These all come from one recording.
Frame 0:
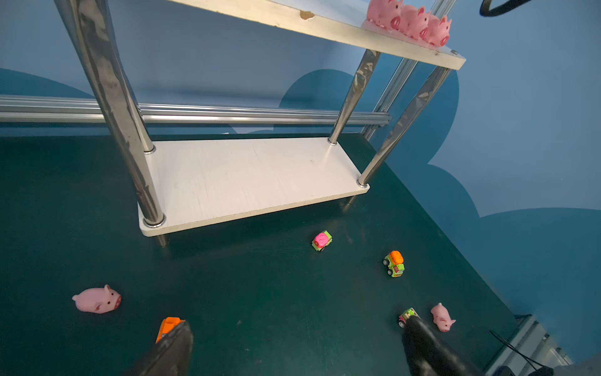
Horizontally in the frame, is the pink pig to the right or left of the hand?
Left.
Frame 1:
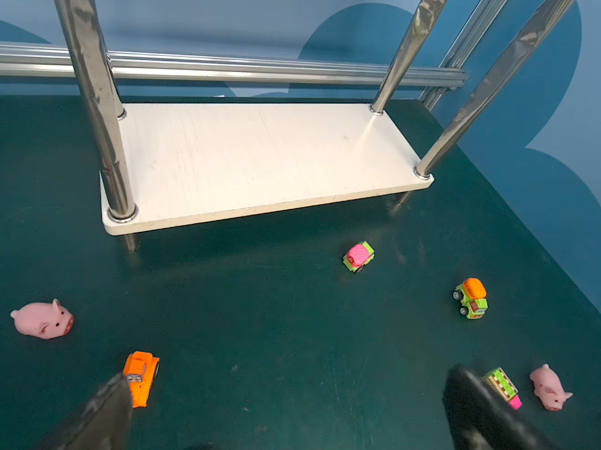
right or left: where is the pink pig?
Left.
